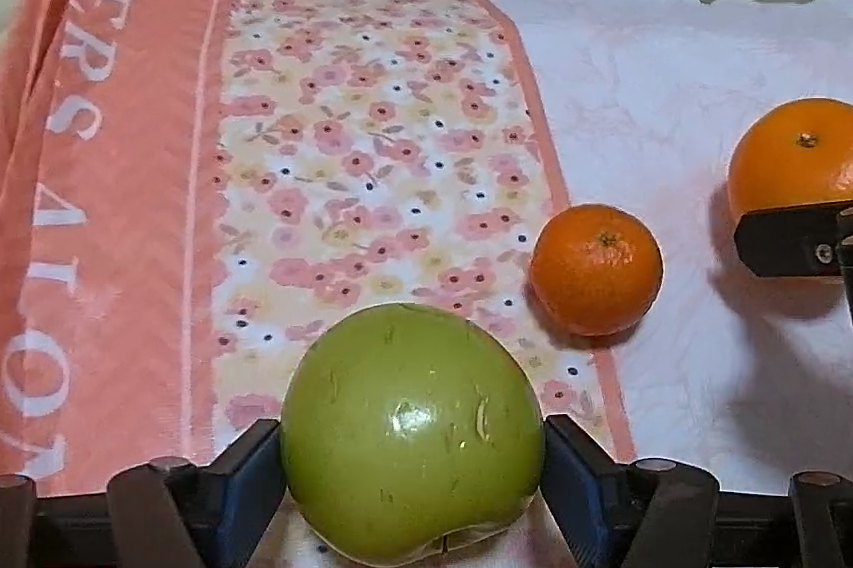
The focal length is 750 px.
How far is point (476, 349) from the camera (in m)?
0.142
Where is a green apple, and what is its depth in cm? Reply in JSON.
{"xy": [412, 423], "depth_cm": 12.9}
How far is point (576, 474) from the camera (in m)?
0.122
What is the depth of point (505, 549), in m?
0.176
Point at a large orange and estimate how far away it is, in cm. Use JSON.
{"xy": [816, 149], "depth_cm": 18.9}
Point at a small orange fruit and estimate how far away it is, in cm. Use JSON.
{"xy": [594, 261], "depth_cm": 19.1}
